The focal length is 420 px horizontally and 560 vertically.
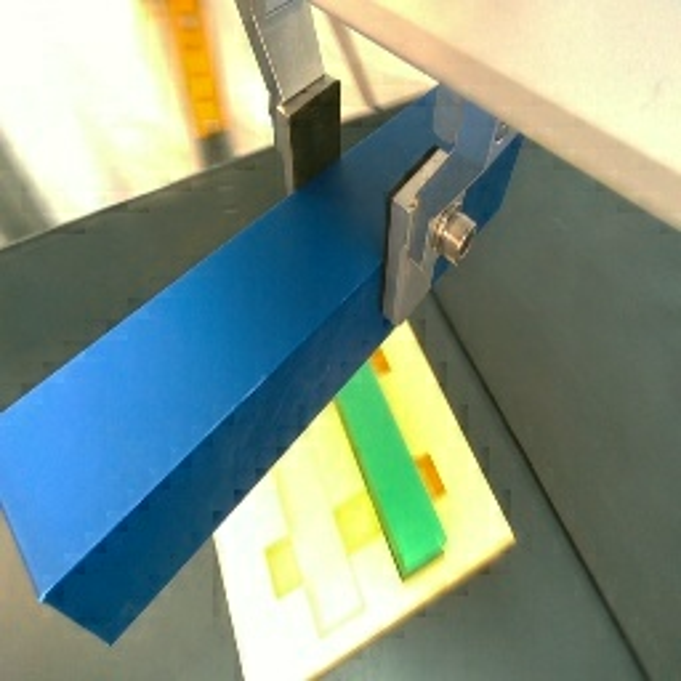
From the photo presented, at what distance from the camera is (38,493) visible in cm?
8.5

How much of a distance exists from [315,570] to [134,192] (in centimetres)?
36.6

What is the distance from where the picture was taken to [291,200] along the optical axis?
0.134 metres

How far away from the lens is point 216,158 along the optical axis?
0.469m

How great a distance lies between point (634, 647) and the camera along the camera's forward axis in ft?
1.142

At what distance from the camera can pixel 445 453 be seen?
377 mm

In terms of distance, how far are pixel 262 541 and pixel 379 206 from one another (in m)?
0.276

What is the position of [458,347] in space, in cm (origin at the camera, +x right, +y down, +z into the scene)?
(14.8, 0.6, 48.8)

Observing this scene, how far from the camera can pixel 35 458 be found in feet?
0.290

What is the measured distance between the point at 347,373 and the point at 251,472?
0.039 m

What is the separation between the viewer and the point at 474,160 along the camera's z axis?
0.349 feet

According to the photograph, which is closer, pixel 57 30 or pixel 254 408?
pixel 254 408

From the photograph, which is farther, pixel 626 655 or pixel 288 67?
pixel 626 655

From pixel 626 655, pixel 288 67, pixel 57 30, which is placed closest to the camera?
pixel 288 67

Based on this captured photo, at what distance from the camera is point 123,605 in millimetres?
96

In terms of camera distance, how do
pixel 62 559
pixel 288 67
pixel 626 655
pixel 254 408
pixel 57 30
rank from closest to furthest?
1. pixel 62 559
2. pixel 254 408
3. pixel 288 67
4. pixel 626 655
5. pixel 57 30

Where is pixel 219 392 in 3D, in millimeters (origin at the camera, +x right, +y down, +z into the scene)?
(-27, 9, 99)

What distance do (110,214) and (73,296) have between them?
0.243 feet

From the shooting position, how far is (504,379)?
444 millimetres

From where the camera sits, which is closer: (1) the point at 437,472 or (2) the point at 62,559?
(2) the point at 62,559

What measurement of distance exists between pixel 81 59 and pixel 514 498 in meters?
0.552

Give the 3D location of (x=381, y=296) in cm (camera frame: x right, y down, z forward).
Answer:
(1.5, -1.0, 12.8)

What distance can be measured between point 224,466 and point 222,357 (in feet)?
0.067
